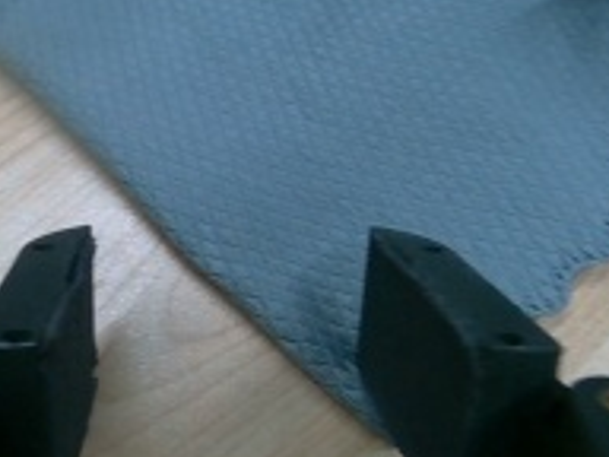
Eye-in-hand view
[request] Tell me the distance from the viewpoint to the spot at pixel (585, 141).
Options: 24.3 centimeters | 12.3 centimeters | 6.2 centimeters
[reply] 12.3 centimeters
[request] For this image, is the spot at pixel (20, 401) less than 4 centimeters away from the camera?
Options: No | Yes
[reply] No
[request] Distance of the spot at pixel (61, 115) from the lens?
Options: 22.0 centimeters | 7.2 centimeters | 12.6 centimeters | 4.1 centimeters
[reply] 12.6 centimeters
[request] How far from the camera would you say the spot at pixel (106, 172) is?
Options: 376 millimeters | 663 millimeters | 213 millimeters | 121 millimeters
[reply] 121 millimeters
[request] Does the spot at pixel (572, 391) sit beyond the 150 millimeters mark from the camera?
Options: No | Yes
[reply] No
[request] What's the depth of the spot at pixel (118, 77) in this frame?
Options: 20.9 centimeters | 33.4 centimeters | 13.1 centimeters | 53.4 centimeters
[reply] 13.1 centimeters
